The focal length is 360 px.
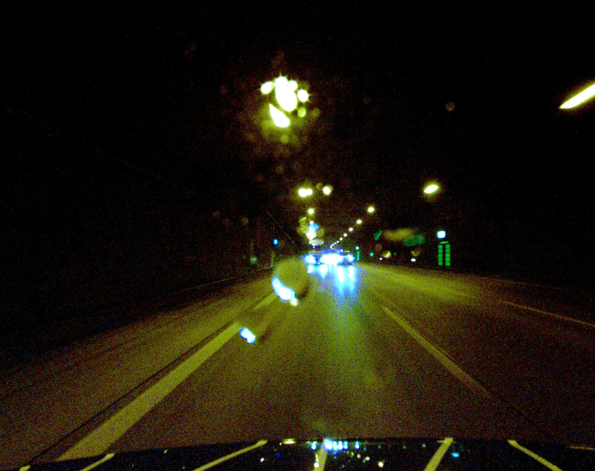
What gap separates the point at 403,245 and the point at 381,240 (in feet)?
51.9

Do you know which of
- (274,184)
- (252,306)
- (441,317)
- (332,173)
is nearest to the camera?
(441,317)

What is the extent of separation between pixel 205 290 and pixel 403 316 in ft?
32.3

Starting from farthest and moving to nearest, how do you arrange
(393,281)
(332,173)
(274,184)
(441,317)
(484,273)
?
(484,273) → (393,281) → (274,184) → (332,173) → (441,317)

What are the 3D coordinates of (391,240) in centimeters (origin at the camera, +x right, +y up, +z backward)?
(1383, -77, -5220)

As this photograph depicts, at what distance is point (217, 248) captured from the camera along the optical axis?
64.4ft

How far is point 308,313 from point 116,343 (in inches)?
185

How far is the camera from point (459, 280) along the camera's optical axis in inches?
741

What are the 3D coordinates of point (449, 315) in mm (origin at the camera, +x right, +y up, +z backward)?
(3862, -2025, -8786)

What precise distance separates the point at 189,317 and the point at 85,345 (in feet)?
10.4

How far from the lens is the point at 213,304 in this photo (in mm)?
12884

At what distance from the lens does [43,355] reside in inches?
250

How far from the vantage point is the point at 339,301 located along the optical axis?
1233 centimetres

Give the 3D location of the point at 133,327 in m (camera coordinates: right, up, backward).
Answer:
(-3.96, -2.24, -9.01)

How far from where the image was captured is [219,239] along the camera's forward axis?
65.2ft

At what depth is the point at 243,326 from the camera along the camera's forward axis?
852 cm

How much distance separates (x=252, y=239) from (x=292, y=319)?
2046cm

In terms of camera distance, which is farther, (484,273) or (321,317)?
(484,273)

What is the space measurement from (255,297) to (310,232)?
5704 cm

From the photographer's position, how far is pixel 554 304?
9.74 m

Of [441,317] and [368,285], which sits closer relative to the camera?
[441,317]

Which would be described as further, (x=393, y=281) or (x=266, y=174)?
(x=393, y=281)

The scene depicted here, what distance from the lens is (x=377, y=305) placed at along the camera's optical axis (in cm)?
1092
